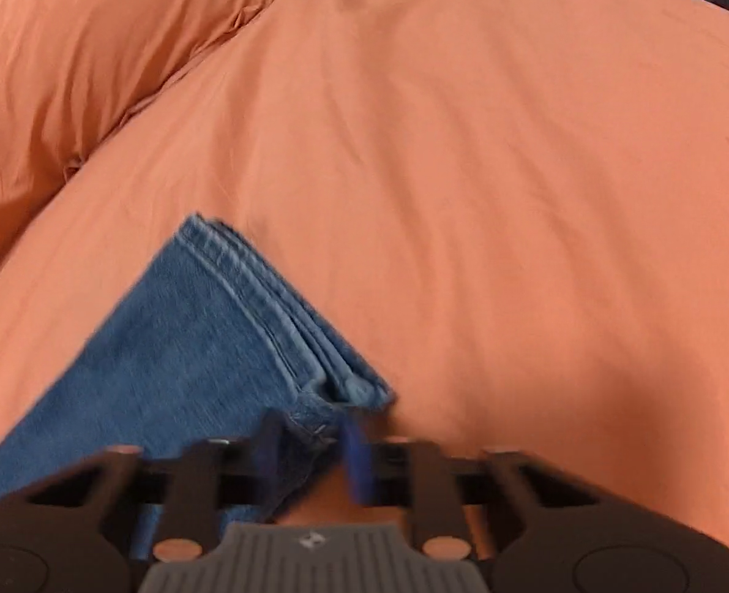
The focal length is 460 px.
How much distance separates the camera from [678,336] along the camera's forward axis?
152mm

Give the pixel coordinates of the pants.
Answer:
[172, 350]

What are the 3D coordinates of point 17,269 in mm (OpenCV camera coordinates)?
(-424, -38, 443)

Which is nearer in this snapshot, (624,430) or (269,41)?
(624,430)

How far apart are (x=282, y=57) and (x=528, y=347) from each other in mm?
338

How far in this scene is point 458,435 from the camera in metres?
0.172

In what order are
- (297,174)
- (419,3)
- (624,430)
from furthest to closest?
(419,3), (297,174), (624,430)

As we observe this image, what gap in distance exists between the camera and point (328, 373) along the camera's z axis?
7.48 inches

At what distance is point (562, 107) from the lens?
22.3 centimetres

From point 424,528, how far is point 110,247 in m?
0.373

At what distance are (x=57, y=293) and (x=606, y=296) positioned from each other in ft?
1.416

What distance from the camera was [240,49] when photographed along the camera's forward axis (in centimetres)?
42.1

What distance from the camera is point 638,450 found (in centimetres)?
14.1

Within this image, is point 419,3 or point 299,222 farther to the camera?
point 419,3

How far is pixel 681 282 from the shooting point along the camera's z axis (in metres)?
0.160

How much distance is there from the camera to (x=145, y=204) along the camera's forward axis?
0.352 meters

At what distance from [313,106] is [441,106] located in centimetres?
10.0

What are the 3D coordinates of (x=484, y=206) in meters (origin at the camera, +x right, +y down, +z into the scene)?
(0.059, -0.044, 0.215)
